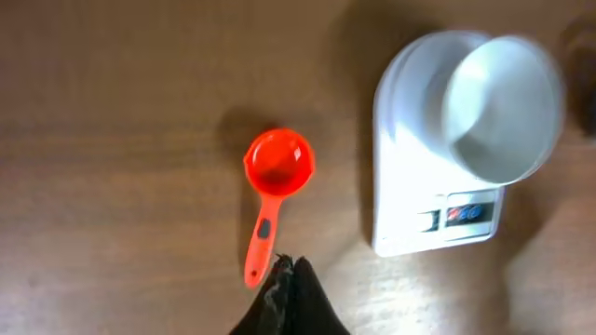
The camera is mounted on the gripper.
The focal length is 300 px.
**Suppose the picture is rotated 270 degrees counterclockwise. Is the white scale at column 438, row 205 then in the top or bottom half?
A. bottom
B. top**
A

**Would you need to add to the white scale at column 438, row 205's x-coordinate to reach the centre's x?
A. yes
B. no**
B

